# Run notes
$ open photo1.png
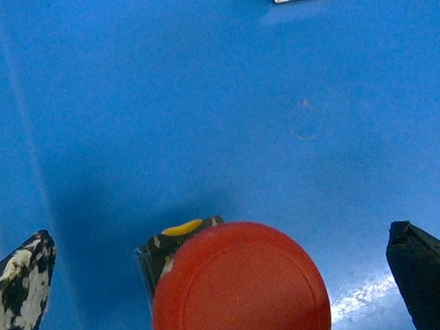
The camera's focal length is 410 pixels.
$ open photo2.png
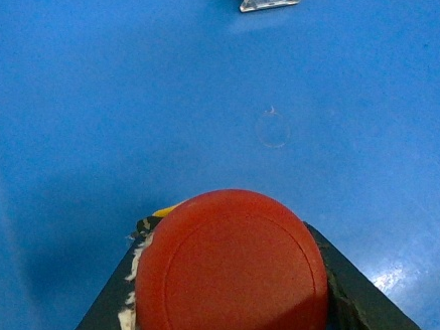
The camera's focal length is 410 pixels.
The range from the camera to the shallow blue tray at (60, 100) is 6.1 in.
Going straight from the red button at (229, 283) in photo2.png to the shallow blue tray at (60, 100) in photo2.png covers 4.4 in.
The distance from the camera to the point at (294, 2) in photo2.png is 7.6 in.
